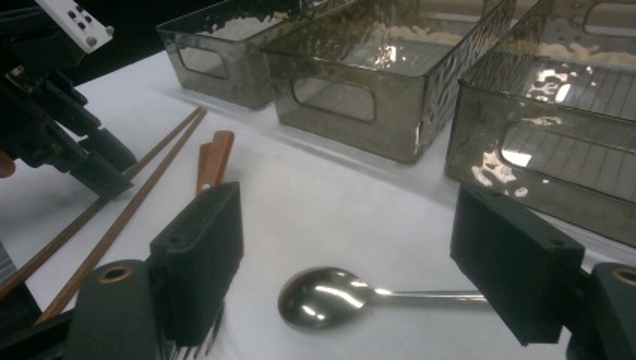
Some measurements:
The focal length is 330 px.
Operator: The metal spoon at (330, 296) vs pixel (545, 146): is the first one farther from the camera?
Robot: no
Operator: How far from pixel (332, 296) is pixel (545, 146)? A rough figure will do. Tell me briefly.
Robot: Straight-line distance, pixel (545, 146) to pixel (332, 296): 21 cm.
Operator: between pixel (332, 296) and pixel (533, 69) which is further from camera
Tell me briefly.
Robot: Ranking pixel (332, 296) and pixel (533, 69) by depth, the farther comes out as pixel (533, 69).
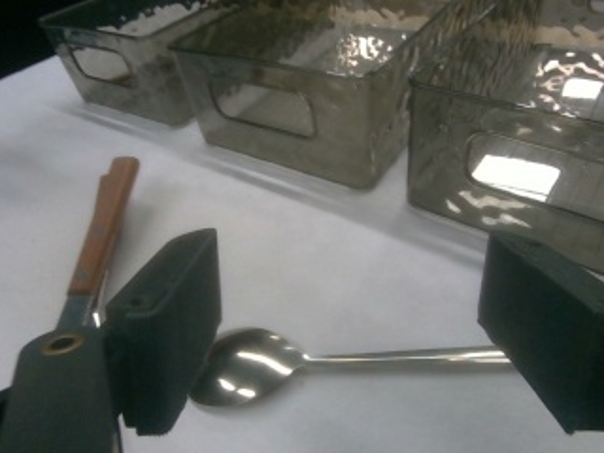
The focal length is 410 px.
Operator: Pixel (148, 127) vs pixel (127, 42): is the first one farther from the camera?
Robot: yes
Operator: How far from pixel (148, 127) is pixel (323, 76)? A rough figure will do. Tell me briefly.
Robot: Straight-line distance, pixel (323, 76) to pixel (148, 127): 21 cm.
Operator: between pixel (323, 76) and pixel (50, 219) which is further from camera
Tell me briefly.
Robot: Ranking pixel (323, 76) and pixel (50, 219) by depth, the farther comes out as pixel (50, 219).
